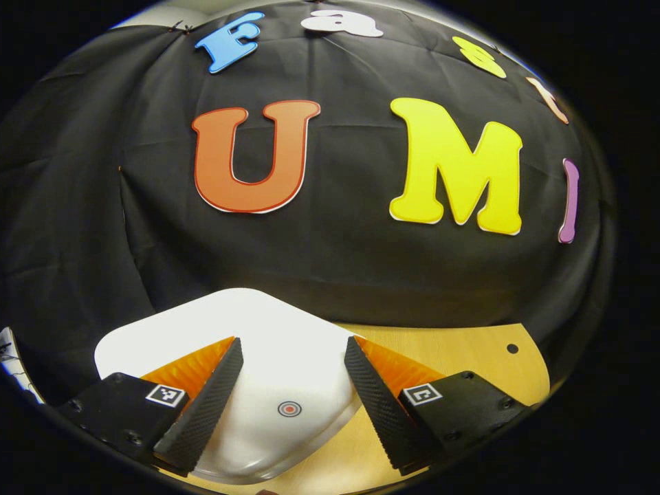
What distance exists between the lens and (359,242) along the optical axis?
439mm

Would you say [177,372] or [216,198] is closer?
[177,372]

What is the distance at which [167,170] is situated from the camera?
387mm

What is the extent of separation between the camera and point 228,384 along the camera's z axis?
9.6 centimetres

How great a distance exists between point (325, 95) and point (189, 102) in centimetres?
33.2

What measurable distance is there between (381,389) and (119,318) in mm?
728

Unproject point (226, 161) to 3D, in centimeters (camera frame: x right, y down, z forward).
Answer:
(-20.9, -20.7, 39.0)

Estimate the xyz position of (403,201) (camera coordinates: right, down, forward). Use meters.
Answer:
(0.146, -0.101, 0.403)

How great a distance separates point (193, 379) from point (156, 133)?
0.614 metres

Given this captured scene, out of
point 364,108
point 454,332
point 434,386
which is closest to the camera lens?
point 434,386

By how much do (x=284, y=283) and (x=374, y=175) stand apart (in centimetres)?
31.7

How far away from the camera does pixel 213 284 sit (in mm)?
494

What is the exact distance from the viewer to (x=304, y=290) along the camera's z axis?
1.561 feet

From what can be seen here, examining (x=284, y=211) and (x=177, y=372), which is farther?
(x=284, y=211)

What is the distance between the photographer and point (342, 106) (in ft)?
1.166

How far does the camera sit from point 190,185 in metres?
0.404

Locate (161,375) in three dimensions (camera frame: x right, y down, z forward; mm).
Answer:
(-84, 76, 70)

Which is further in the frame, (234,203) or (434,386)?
(234,203)

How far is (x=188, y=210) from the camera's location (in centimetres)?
42.0

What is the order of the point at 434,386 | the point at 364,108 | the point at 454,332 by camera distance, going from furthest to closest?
the point at 454,332 > the point at 364,108 > the point at 434,386

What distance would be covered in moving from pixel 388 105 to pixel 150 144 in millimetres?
573

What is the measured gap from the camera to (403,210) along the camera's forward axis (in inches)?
16.13

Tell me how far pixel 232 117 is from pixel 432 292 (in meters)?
0.634
